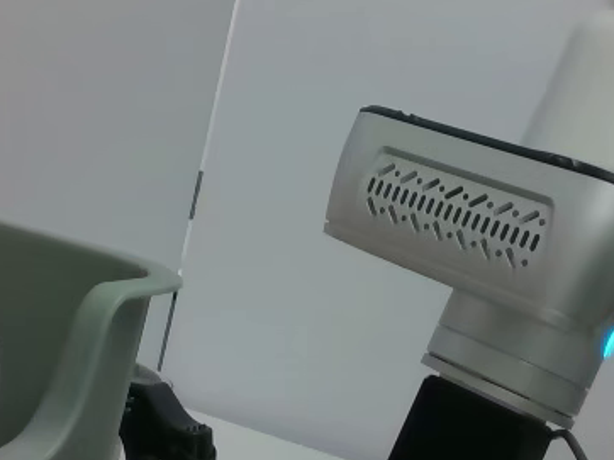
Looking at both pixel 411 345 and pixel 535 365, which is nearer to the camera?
pixel 535 365

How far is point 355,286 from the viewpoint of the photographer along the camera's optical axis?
0.866 metres

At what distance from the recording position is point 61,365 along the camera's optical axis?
0.242 meters

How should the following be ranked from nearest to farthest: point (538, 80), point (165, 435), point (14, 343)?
point (14, 343)
point (165, 435)
point (538, 80)

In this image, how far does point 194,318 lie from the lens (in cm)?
90.4

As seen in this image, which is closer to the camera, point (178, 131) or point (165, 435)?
point (165, 435)

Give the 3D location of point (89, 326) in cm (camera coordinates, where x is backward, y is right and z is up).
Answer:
(-24.2, -5.2, -2.3)

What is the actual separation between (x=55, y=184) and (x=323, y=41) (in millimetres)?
256

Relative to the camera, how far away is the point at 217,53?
89.5cm

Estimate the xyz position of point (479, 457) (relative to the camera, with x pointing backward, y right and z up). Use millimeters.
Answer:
(-352, 59, -78)

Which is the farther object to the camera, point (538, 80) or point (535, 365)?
point (538, 80)

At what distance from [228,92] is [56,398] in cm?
66.8

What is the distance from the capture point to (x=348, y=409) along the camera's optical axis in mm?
870

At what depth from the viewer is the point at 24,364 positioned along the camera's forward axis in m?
0.334

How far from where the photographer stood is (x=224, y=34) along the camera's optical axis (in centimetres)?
89.1

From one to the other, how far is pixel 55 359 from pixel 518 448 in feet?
0.514

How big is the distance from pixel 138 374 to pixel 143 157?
15.44 inches

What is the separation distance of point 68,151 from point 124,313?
0.530 metres

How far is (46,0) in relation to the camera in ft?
2.283

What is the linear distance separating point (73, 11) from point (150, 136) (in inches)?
5.98

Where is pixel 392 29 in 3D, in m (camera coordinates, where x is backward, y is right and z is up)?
(-0.852, 0.069, 0.161)

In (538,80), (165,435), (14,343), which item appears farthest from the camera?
(538,80)

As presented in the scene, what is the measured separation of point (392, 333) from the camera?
859 mm
